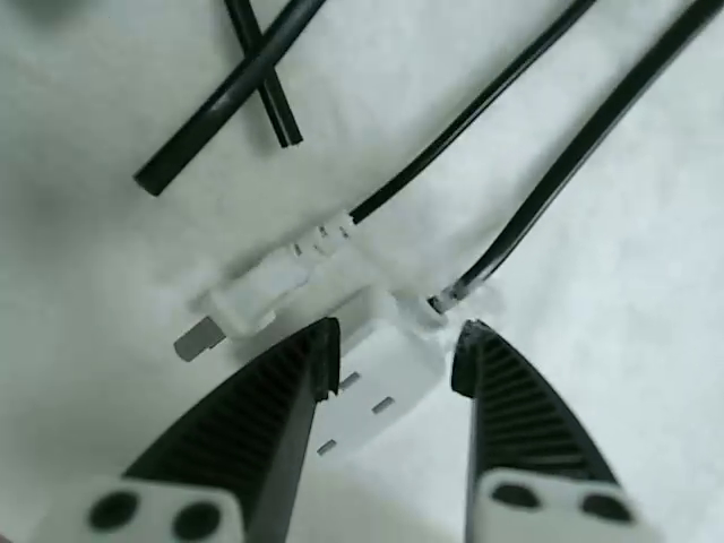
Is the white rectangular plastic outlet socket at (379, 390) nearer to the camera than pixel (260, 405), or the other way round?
Pretty sure it's pixel (260, 405).

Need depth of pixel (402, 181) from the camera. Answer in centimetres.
The depth is 12.2 centimetres.

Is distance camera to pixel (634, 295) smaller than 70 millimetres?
no

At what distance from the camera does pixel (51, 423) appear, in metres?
Around 0.173 metres.

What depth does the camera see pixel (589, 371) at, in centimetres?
15.1 centimetres.

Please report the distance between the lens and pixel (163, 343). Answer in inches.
It's roughly 6.0 inches from the lens.

